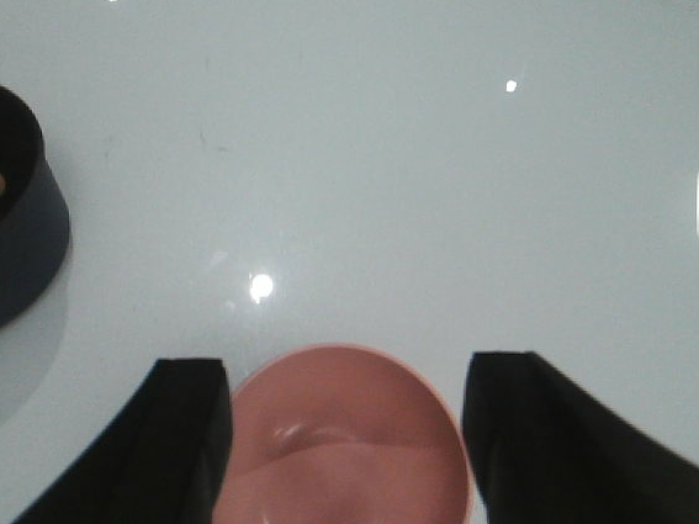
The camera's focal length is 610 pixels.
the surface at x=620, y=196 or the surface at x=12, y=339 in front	the surface at x=12, y=339
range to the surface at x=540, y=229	47.9 cm
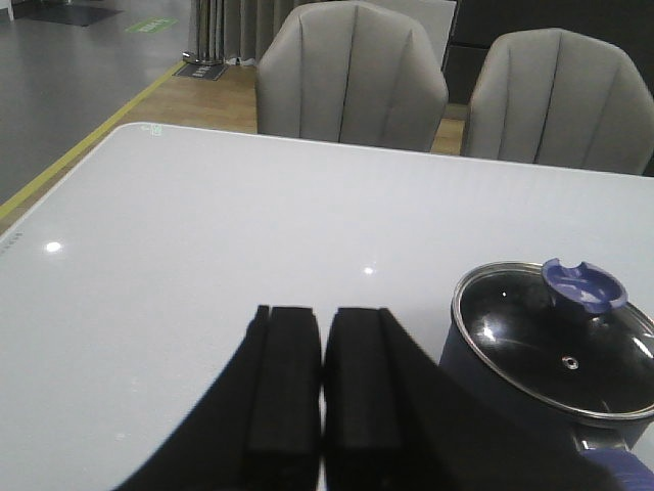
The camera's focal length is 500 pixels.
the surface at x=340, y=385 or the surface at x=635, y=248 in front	the surface at x=340, y=385
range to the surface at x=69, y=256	55.0 cm
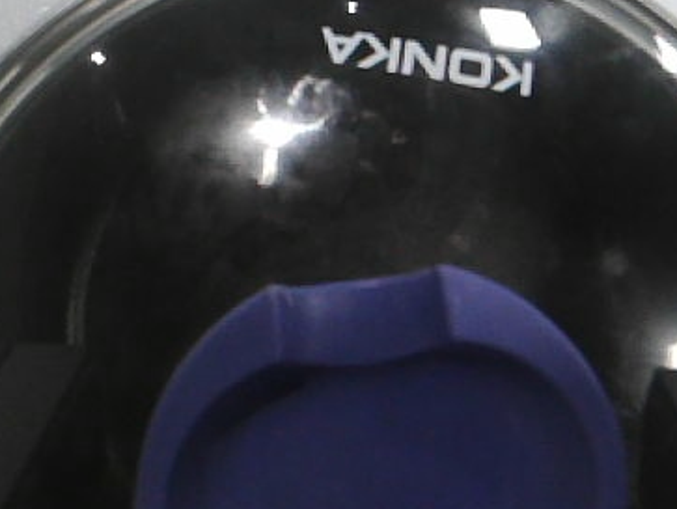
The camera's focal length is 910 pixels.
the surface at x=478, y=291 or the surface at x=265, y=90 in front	the surface at x=478, y=291
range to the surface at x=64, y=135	16.2 cm
